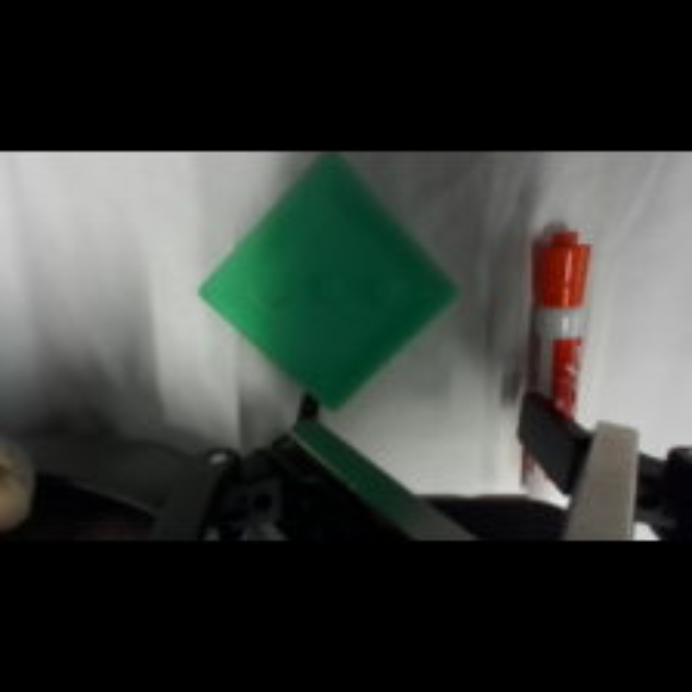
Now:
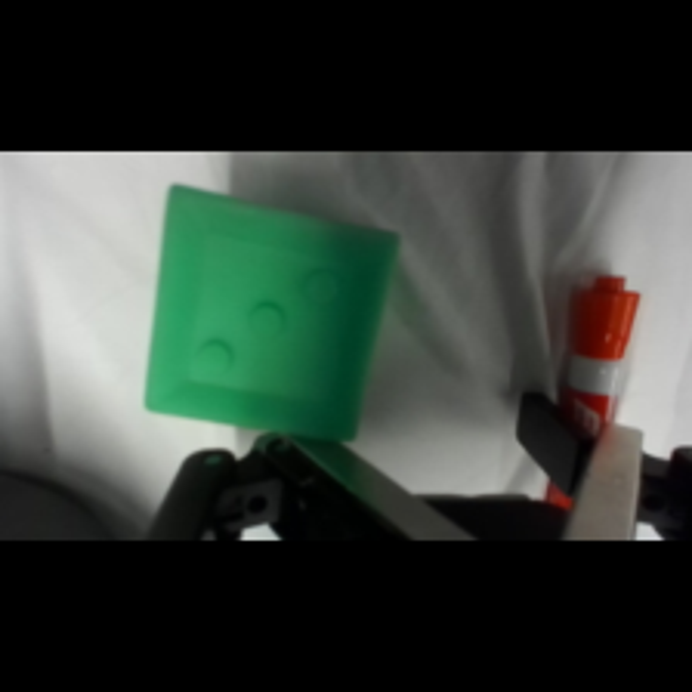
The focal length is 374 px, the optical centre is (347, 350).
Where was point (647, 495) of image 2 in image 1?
on the gripper
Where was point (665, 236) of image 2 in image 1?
out of view
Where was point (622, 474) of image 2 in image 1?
on the gripper
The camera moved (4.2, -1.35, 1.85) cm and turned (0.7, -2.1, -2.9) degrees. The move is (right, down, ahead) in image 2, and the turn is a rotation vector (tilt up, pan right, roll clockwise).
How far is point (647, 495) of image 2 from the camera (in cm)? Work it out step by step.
Match in image 1: it moves with the camera, so can't triangulate
Depth ≈ 10.0 cm
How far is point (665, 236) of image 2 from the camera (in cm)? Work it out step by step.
Match in image 1: out of view, so can't triangulate
Depth ≈ 14.0 cm
